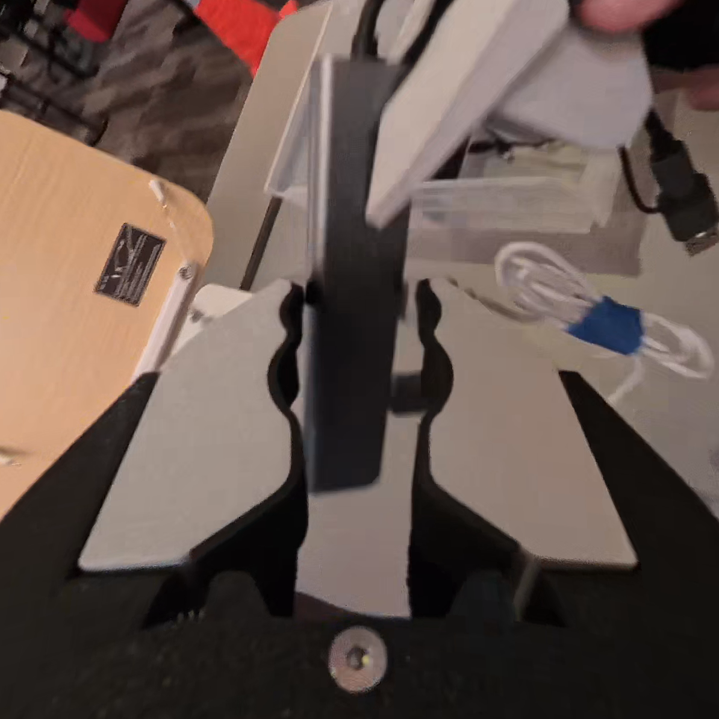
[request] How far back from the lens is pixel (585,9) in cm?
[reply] 9.8 cm.
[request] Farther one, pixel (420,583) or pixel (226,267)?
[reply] Pixel (226,267) is further away.
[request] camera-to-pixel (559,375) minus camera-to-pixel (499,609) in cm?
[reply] Roughly 3.3 cm farther from the camera.
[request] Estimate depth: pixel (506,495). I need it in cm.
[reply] I'd estimate 7.1 cm.
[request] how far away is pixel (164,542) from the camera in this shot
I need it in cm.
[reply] Roughly 6.6 cm.
